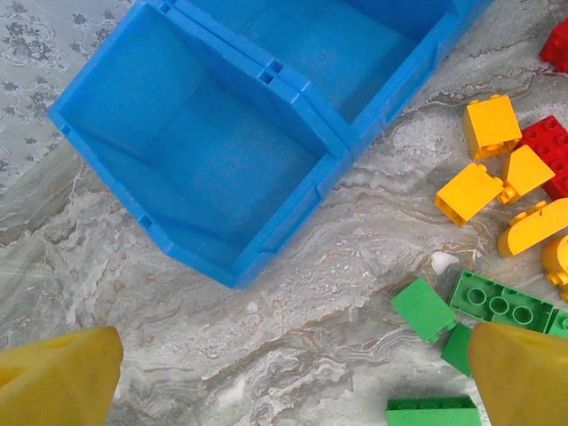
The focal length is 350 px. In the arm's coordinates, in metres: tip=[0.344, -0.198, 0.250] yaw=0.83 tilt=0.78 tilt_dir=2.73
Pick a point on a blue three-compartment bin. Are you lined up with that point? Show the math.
Blue three-compartment bin: at (219, 113)
Going straight down, the gripper lands at: (375, 324)
Error right in the image ≈ -0.155 m
Error up in the image ≈ 0.229 m
Image right, in the arm's axes = (cos(yaw), sin(yaw)) = (cos(0.83), sin(0.83)) = (0.675, 0.738)
Image up, in the arm's axes = (-sin(yaw), cos(yaw)) = (-0.738, 0.675)
Move = error right · image right + error up · image up = -0.155 · (0.675, 0.738) + 0.229 · (-0.738, 0.675) = (-0.274, 0.040) m
New position = tip + move = (0.344, -0.198) + (-0.274, 0.040) = (0.070, -0.158) m
Length of the move = √((-0.274)² + 0.040²) = 0.277 m
Lined up (within 0.02 m)? 0.277 ≥ 0.02, so no
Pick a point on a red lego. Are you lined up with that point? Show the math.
Red lego: at (545, 137)
Going straight down, the gripper lands at: (375, 324)
Error right in the image ≈ 0.145 m
Error up in the image ≈ 0.142 m
Image right, in the arm's axes = (cos(yaw), sin(yaw)) = (cos(0.83), sin(0.83)) = (0.675, 0.738)
Image up, in the arm's axes = (-sin(yaw), cos(yaw)) = (-0.738, 0.675)
Move = error right · image right + error up · image up = 0.145 · (0.675, 0.738) + 0.142 · (-0.738, 0.675) = (-0.007, 0.203) m
New position = tip + move = (0.344, -0.198) + (-0.007, 0.203) = (0.337, 0.005) m
Length of the move = √((-0.007)² + 0.203²) = 0.203 m
Lined up (within 0.02 m)? 0.203 ≥ 0.02, so no
